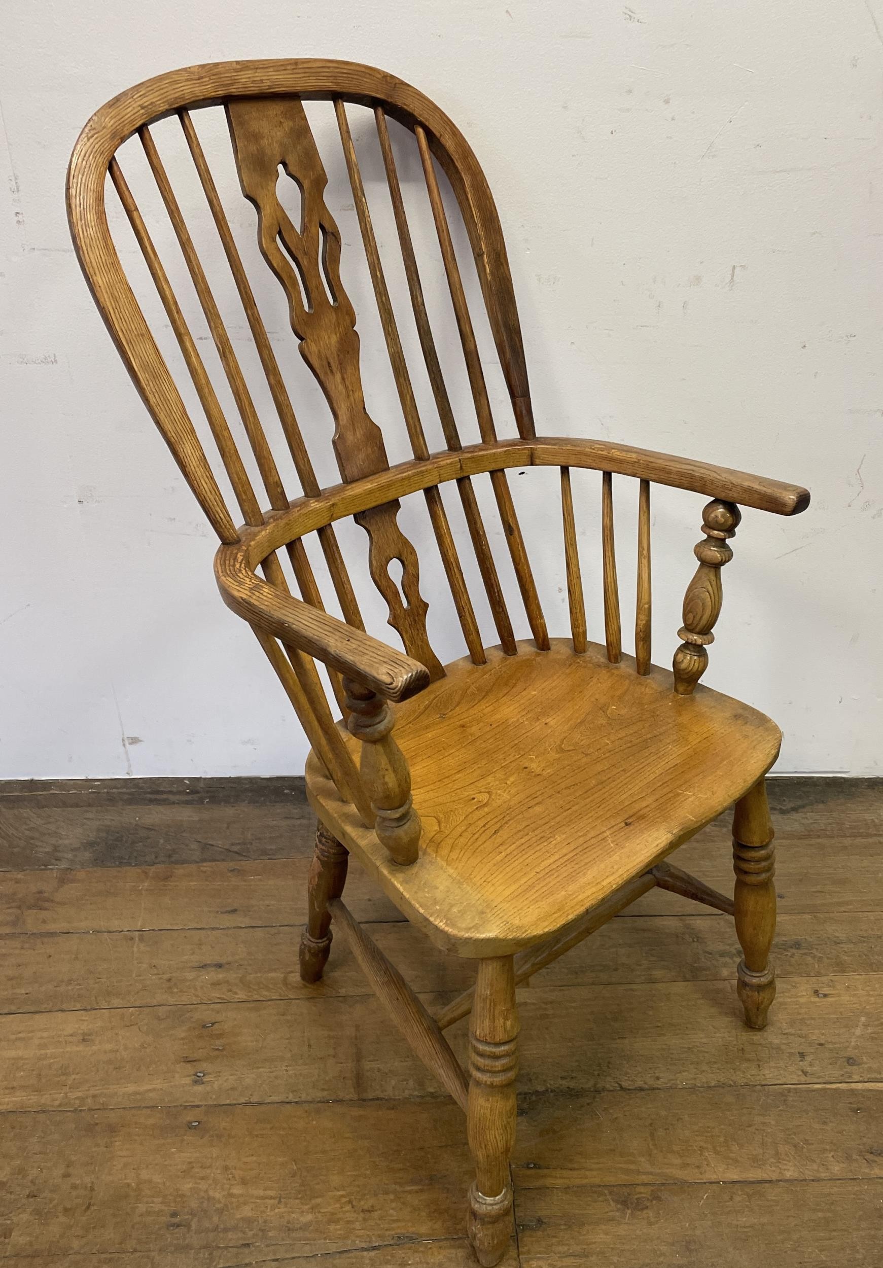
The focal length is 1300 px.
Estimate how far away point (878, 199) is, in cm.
151.3
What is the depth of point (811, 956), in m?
1.593
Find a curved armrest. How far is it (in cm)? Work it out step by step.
Position in the image: (673, 472)
Opposite edges: (530, 442), (807, 502)
Span in the image = √((807 − 530)² + (502 − 442)²) = 283 px
Actual span ≈ 29.1 cm
Depth = focal length × actual span / span in the image = 1300 × 29.1 / 283 = 133.7 cm
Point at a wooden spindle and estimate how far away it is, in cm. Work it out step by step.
Position in the image: (406, 394)
Opposite edges: (338, 98), (474, 661)
Span in the image = √((474 − 338)² + (661 − 98)²) = 579 px
Actual span ≈ 62.9 cm
Depth = focal length × actual span / span in the image = 1300 × 62.9 / 579 = 141.2 cm
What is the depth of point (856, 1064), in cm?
145.6
